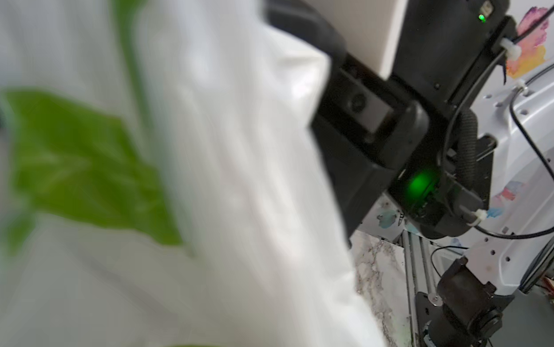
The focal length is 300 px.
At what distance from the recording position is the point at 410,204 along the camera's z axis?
0.168 metres

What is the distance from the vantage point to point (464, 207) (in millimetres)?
155

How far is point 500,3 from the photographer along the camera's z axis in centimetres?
11.7

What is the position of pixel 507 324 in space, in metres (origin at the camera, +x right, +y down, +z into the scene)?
(0.452, 0.276, 0.482)

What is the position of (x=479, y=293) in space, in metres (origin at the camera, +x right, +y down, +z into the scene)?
(0.250, 0.137, 0.314)

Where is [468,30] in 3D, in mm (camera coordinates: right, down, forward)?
(82, -57, 121)

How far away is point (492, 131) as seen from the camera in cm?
19.5

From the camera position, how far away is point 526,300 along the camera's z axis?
55.8cm

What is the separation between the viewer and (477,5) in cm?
11.8

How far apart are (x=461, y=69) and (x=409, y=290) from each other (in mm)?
499

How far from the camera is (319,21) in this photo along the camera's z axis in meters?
0.077

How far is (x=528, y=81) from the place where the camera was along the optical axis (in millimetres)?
212

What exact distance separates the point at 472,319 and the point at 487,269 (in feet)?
0.209

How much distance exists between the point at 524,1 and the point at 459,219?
21.22 inches

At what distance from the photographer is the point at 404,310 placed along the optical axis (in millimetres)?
474
